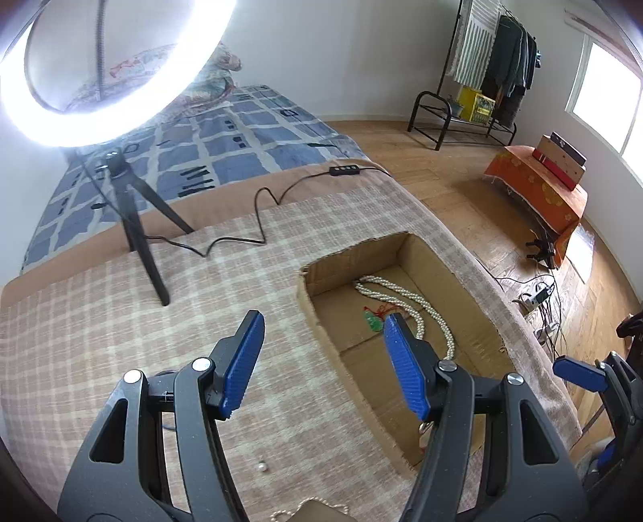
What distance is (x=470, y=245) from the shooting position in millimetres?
908

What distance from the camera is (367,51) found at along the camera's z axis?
49.42 inches

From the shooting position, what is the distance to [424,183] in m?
1.18

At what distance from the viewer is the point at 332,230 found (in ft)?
1.28

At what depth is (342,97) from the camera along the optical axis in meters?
1.50

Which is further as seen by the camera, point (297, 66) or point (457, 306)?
point (297, 66)

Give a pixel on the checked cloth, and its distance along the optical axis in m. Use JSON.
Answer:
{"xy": [121, 321], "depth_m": 0.242}

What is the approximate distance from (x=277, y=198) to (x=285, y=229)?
81 millimetres

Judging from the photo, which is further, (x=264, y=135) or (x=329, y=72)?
(x=329, y=72)

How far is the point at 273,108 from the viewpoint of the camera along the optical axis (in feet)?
2.78

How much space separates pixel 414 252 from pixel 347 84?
1610 mm

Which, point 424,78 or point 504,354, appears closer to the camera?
point 504,354

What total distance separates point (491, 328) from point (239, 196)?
44.0 centimetres

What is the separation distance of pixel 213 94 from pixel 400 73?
58.36 inches

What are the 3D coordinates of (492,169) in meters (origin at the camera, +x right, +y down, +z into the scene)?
(1.079, -0.533, 1.239)

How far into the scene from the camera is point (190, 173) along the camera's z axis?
0.50m

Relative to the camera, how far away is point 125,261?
0.989 feet

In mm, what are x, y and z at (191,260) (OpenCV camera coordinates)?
(-188, 11, 323)
